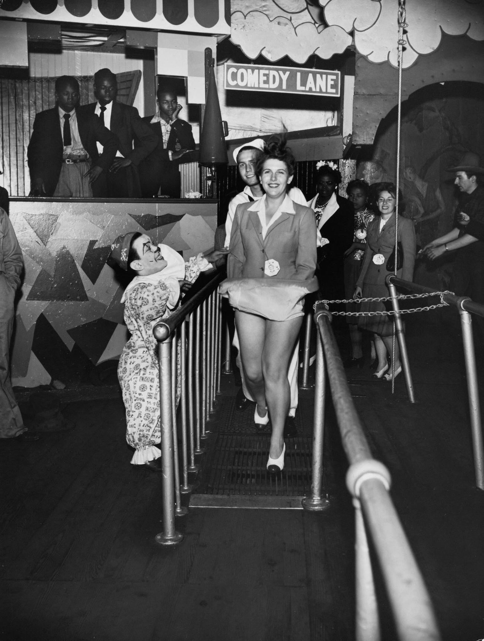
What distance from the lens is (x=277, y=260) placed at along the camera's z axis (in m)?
3.89

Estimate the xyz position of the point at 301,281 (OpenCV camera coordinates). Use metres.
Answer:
(0.36, -0.24, 3.74)

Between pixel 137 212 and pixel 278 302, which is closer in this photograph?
pixel 278 302

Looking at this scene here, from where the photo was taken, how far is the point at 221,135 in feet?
22.5

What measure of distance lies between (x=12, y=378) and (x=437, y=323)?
19.1 feet

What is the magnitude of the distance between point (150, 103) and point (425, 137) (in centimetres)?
398

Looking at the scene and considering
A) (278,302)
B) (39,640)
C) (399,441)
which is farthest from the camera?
(399,441)

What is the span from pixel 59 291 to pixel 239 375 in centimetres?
212

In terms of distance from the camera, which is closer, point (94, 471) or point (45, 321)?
point (94, 471)

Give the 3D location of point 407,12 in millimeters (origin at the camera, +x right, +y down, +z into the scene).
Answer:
(2153, -4024, 7961)

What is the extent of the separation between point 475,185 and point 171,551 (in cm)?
531

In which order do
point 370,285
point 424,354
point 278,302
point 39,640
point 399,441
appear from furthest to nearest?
1. point 424,354
2. point 370,285
3. point 399,441
4. point 278,302
5. point 39,640

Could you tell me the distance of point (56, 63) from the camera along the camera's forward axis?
8.11m

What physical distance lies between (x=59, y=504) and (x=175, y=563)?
42.5 inches

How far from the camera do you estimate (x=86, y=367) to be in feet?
21.5

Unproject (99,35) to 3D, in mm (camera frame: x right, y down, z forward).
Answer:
(-1834, -3658, 7844)

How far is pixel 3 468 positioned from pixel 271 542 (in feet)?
7.17

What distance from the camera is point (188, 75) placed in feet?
23.6

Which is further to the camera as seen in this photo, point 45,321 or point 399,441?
point 45,321

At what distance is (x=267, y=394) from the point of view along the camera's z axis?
3.91 metres

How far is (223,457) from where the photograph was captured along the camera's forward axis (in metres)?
4.18

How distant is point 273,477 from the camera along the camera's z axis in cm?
387

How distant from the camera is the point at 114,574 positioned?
287 cm
